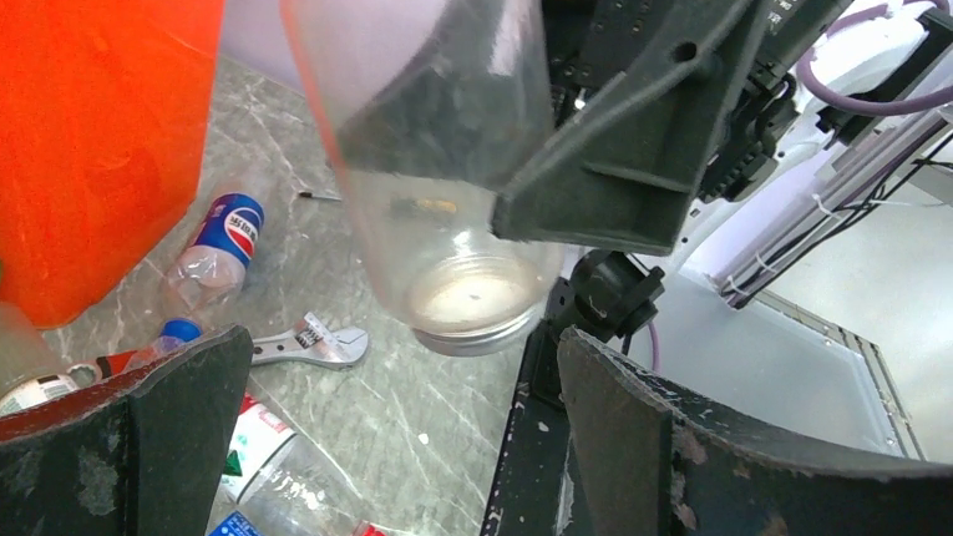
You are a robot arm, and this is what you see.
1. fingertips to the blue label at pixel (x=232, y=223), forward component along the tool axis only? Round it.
I'd say 27 centimetres.
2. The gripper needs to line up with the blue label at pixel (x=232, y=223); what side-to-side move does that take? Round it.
Best guess: 18 centimetres to the left.
